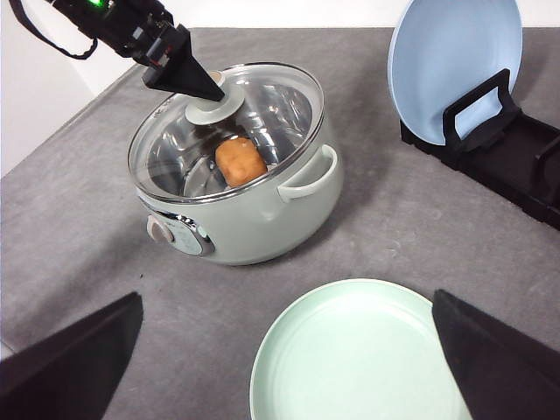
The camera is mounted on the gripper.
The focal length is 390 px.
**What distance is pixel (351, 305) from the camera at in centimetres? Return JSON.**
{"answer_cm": 41.0}

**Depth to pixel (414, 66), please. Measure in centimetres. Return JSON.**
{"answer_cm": 47.0}

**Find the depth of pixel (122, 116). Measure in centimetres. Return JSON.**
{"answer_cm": 82.7}

